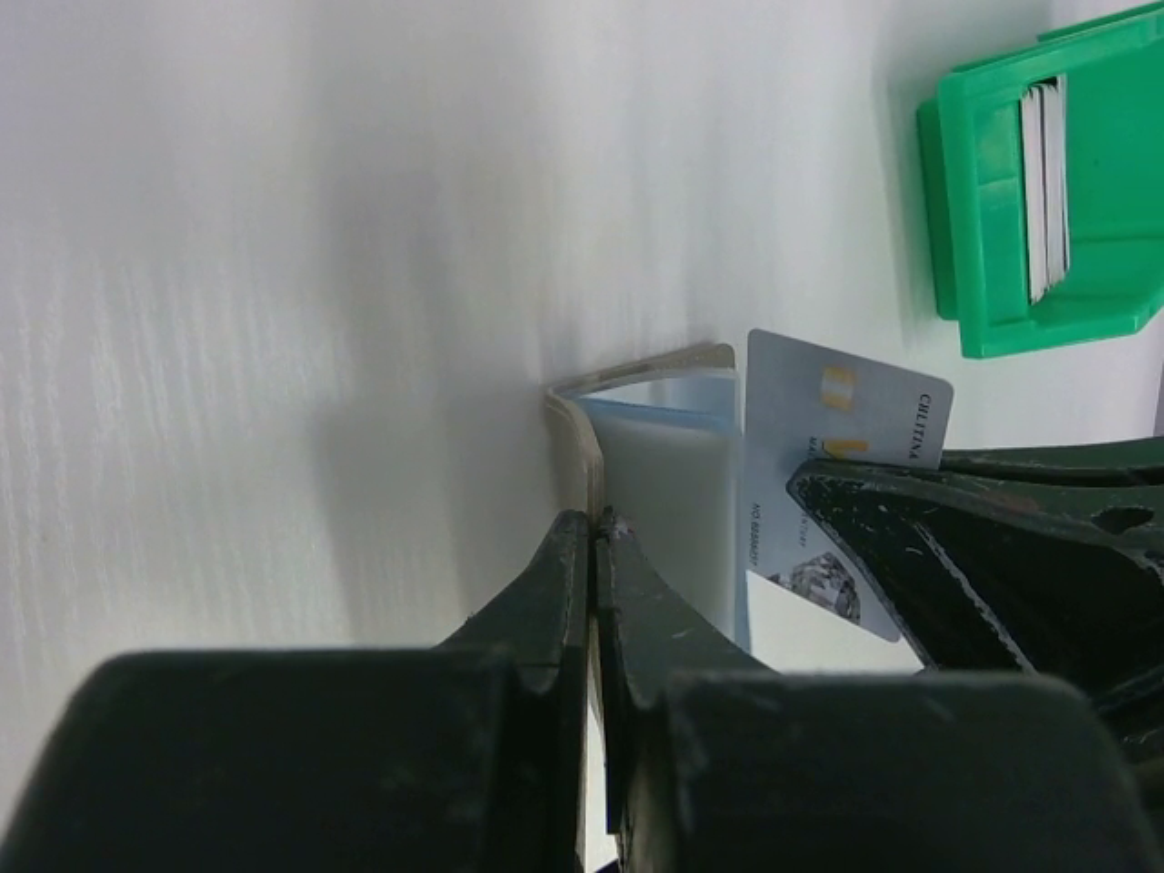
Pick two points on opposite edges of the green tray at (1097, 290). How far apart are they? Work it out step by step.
Actual size ≈ 12.3 cm
Edge pixels: (1038, 40), (1069, 342)
Size in pixels = sqrt((1069 - 1038)^2 + (342 - 40)^2) = 304 px
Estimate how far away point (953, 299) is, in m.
0.328
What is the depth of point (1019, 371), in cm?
41.6
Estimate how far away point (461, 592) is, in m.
0.204
